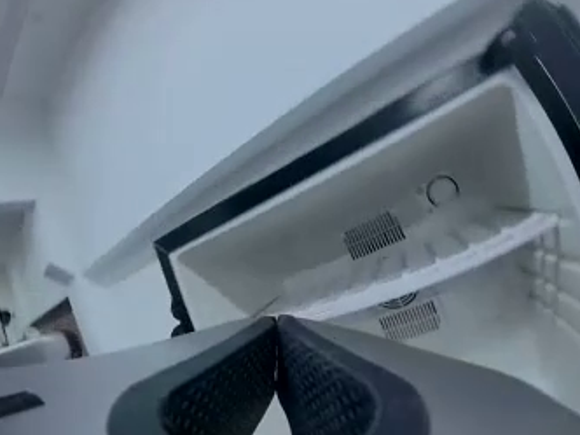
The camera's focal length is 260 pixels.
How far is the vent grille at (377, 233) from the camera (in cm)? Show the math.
Real size ~ 8.7 cm
Edges: (346, 249), (399, 223)
Apparent size = sqrt((399 - 346)**2 + (249 - 223)**2) = 59 px
Depth = focal length * real size / apparent size = 260 * 8.7 / 59 = 38.3 cm
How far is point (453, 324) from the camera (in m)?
0.327
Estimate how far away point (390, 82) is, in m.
0.670
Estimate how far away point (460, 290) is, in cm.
32.3
